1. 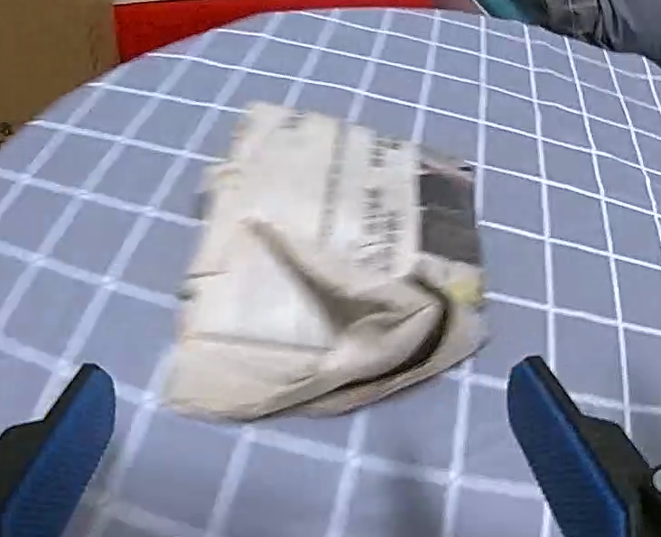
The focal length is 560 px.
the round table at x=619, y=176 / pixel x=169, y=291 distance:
0.236 meters
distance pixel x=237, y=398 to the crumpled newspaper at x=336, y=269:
0.057 meters
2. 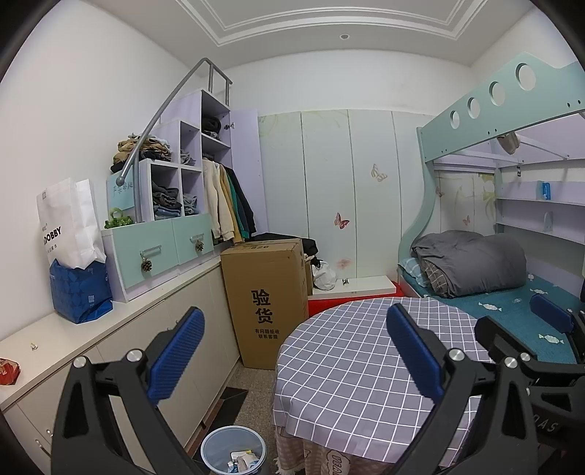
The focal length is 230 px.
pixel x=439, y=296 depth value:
1.181 meters
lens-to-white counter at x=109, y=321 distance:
0.520 meters
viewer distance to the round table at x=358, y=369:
0.417 meters
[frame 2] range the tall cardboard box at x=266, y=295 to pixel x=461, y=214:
1.831 meters
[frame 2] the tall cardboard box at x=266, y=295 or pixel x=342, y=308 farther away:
the tall cardboard box at x=266, y=295
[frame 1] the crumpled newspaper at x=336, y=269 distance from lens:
0.197 meters
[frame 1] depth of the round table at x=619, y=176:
0.272 meters
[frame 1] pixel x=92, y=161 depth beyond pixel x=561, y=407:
0.144 meters
